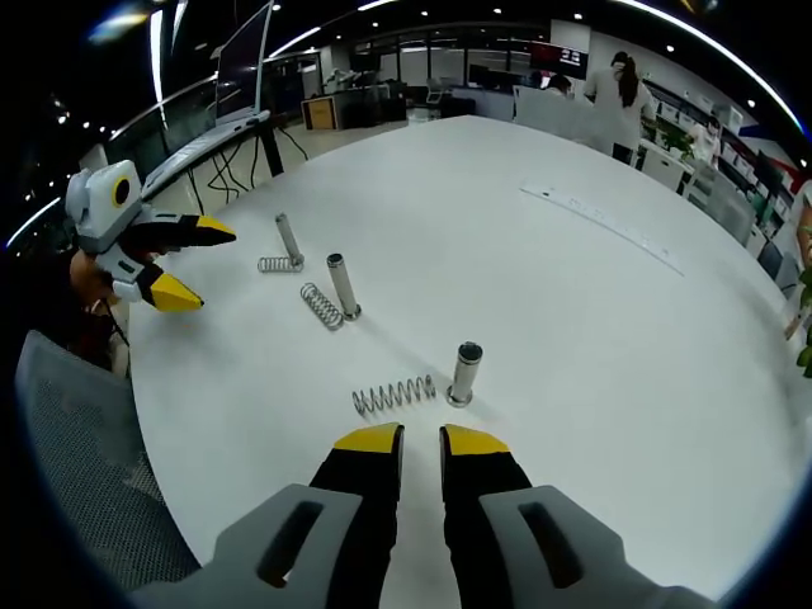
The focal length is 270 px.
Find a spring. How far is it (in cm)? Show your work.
Location: (419, 390)
Edge pixels: (354, 403), (434, 385)
Span in pixels = sqrt((434 - 354)^2 + (403 - 385)^2) = 82 px
Actual span ≈ 5.4 cm
Depth = focal length * actual span / span in pixels = 270 * 5.4 / 82 = 17.8 cm
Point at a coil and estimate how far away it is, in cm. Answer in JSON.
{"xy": [269, 265], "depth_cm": 26.3}
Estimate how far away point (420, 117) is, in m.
4.092
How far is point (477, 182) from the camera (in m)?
0.379
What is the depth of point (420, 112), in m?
4.060
